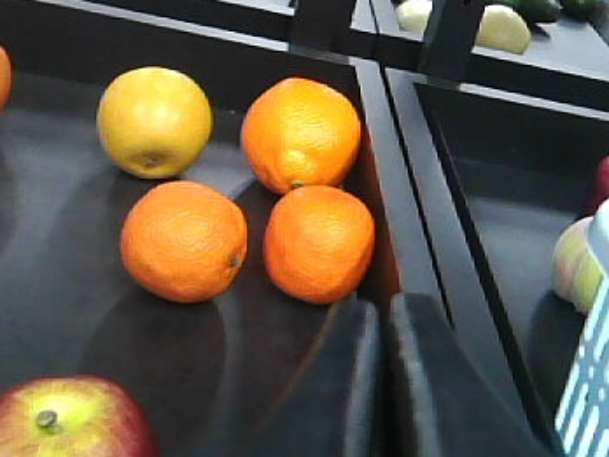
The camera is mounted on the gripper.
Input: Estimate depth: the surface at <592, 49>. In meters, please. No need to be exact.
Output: 1.25
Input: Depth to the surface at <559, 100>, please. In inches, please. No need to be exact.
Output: 36
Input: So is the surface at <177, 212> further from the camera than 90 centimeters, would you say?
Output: no
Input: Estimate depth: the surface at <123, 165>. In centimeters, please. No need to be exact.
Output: 66
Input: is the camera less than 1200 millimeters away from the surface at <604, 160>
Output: yes
